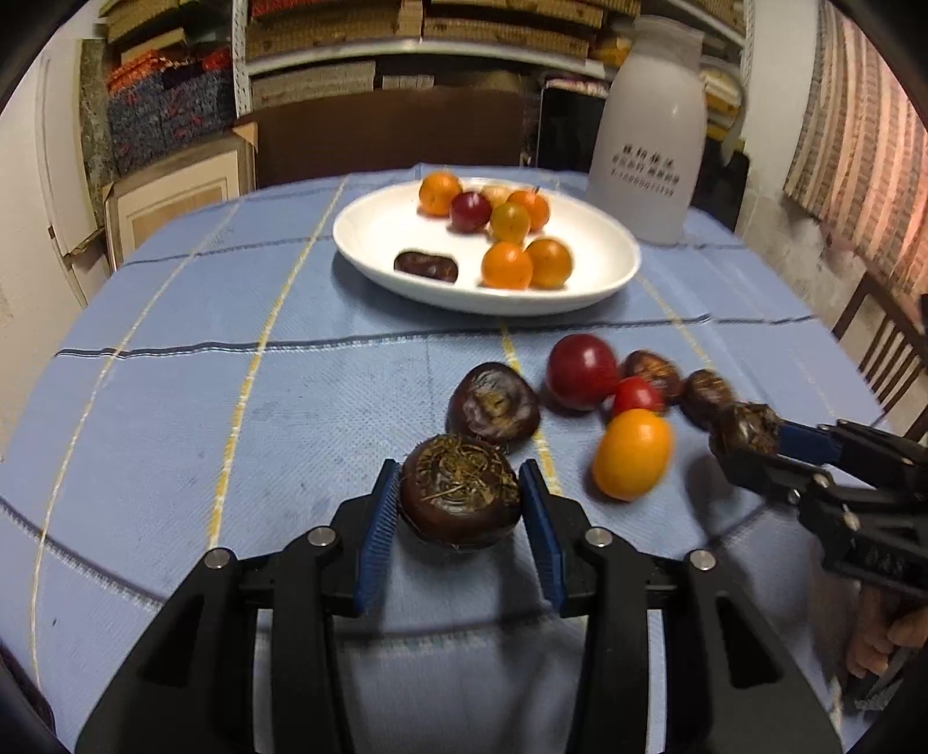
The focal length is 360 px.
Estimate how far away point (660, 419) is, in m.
0.136
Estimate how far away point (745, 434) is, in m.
0.119
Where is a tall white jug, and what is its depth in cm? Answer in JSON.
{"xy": [652, 126], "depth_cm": 27.3}
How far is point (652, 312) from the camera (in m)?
0.261
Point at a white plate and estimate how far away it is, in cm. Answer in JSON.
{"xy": [381, 223], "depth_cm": 30.8}
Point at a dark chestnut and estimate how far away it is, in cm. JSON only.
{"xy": [459, 488], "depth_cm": 10.5}
